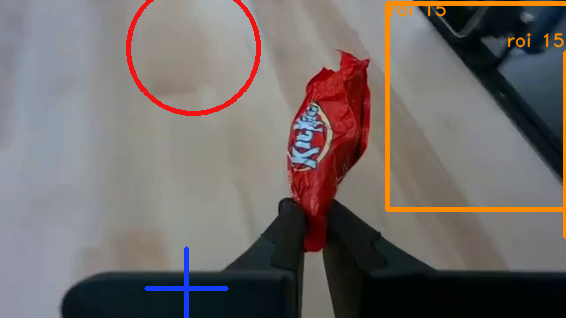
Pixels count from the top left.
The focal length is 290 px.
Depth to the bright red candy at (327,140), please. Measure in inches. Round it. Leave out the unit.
4
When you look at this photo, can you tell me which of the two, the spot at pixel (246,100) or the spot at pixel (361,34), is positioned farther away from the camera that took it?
spot at pixel (361,34)
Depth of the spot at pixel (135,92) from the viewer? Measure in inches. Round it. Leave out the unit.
8
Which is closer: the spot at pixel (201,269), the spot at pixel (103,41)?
spot at pixel (201,269)
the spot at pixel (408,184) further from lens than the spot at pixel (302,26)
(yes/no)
no
